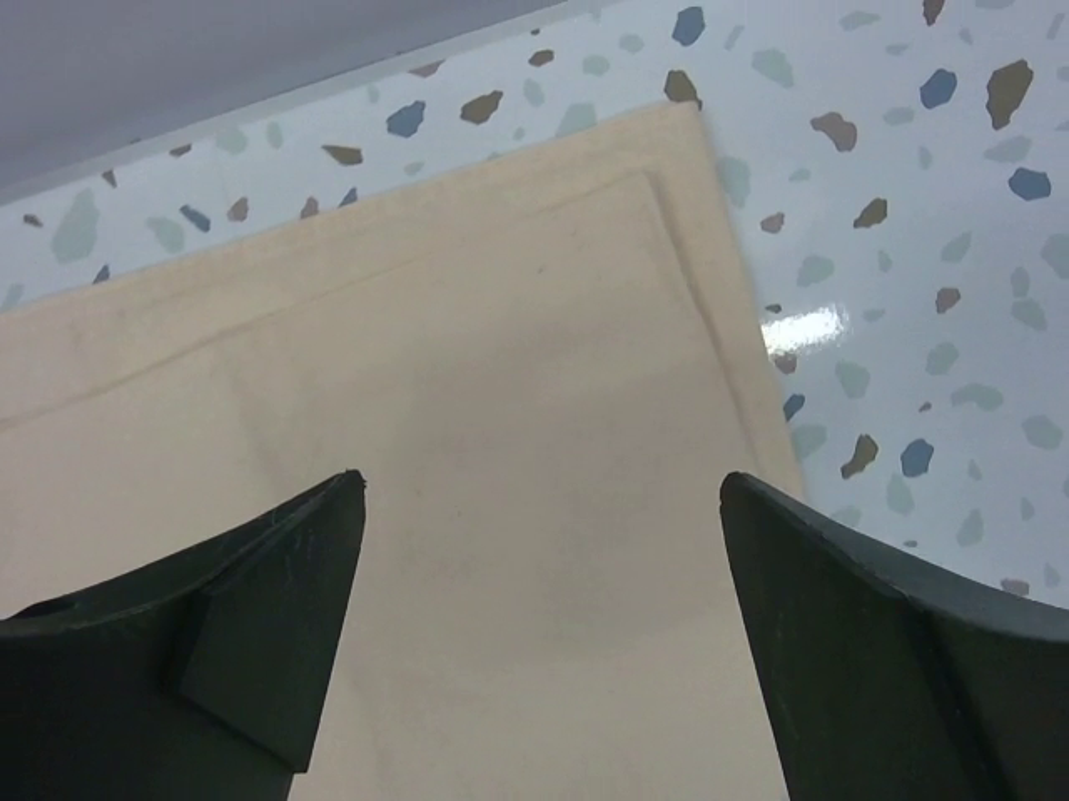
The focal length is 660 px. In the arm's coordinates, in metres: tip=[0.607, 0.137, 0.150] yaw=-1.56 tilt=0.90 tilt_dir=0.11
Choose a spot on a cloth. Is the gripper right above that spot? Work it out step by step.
Cloth: at (501, 334)
Where the gripper would land: (580, 460)
Offset right in the picture ≈ -0.032 m
Offset up in the picture ≈ 0.052 m
Picture right, in the arm's axes = (cos(yaw), sin(yaw)) = (cos(-1.56), sin(-1.56)) = (0.011, -1.000)
Picture up, in the arm's axes = (-sin(yaw), cos(yaw)) = (1.000, 0.011)
Move = offset right × picture right + offset up × picture up = -0.032 × (0.011, -1.000) + 0.052 × (1.000, 0.011) = (0.052, 0.033) m
Goal = tip + move = (0.607, 0.137) + (0.052, 0.033) = (0.659, 0.170) m
Distance to move = √(0.052² + 0.033²) = 0.062 m
Lined up (within 0.02 m)? 0.062 ≥ 0.02, so no
